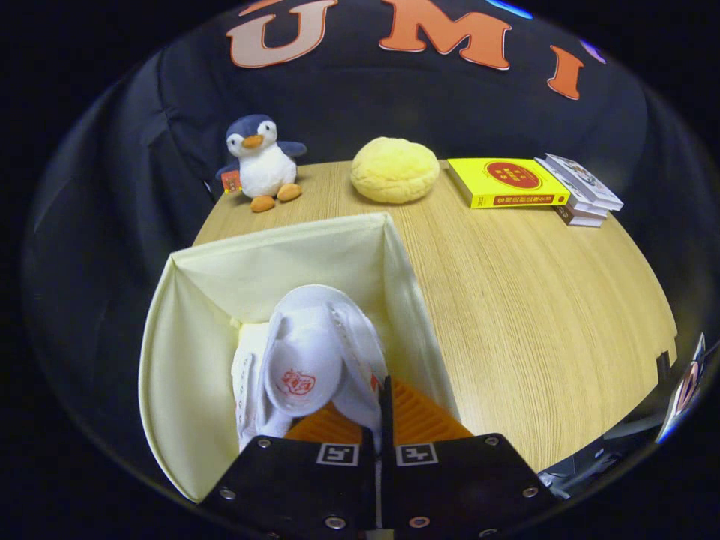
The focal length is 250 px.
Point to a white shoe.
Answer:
(317,352)

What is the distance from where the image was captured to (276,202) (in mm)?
489

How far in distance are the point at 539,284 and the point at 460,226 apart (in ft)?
0.606

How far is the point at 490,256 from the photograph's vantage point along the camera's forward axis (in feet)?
1.207

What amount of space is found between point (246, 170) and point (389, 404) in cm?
49.4

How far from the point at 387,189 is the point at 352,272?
0.816ft

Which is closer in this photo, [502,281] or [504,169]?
[502,281]

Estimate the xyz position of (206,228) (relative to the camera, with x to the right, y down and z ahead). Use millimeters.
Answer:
(-346, -110, 470)

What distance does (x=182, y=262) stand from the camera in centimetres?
18.9

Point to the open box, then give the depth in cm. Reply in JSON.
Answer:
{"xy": [190, 300], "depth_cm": 20.1}

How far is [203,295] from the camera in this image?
222mm

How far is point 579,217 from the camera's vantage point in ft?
1.277

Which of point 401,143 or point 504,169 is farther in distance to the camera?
point 504,169

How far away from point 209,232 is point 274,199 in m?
0.165

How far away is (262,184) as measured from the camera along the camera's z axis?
1.422ft

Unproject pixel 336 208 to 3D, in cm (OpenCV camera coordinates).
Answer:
(-4.7, -13.5, 46.1)

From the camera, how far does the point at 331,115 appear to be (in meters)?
0.546

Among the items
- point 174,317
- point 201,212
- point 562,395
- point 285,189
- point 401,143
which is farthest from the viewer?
point 201,212

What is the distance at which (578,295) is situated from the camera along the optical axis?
11.76 inches

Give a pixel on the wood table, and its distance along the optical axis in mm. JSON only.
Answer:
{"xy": [527, 300], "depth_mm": 307}
